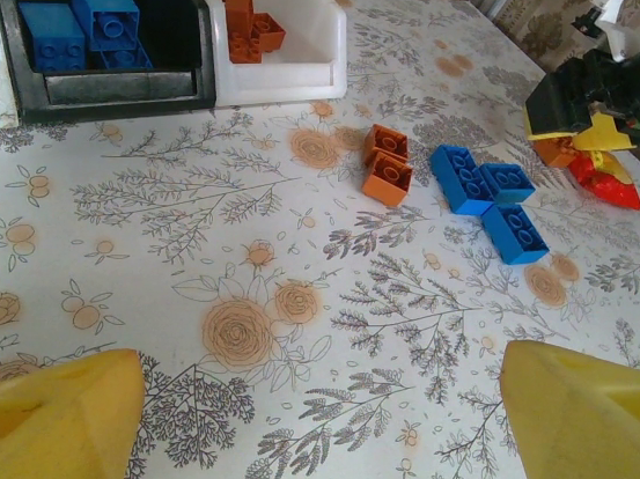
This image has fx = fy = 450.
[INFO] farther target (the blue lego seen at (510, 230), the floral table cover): the blue lego
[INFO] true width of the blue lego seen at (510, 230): 52 millimetres
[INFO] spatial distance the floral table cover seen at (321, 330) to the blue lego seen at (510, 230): 185 millimetres
